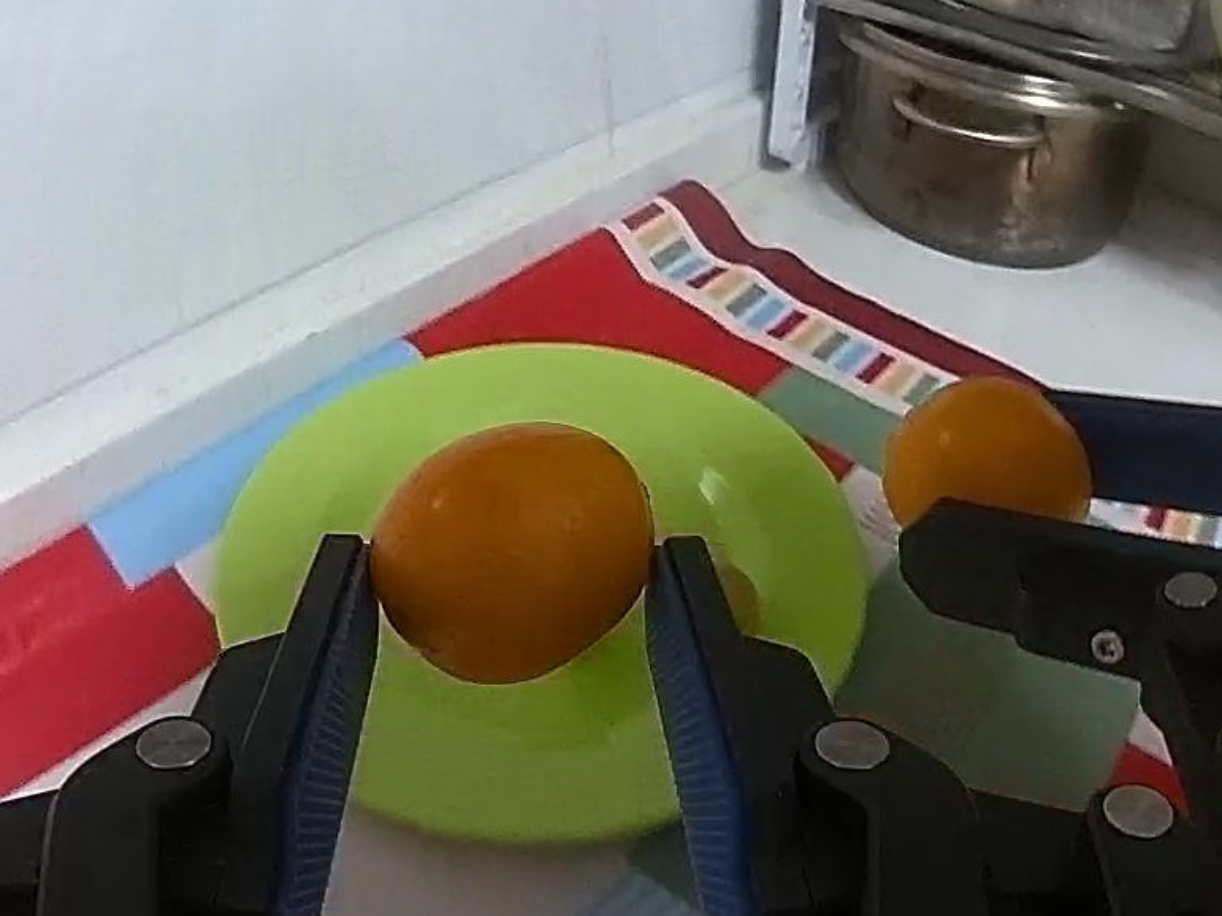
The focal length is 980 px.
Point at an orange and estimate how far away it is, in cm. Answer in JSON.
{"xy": [517, 544], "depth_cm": 10.8}
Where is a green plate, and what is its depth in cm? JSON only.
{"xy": [552, 759], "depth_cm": 26.4}
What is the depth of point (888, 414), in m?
0.397
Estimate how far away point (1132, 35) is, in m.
0.405
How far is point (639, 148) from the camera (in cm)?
50.9
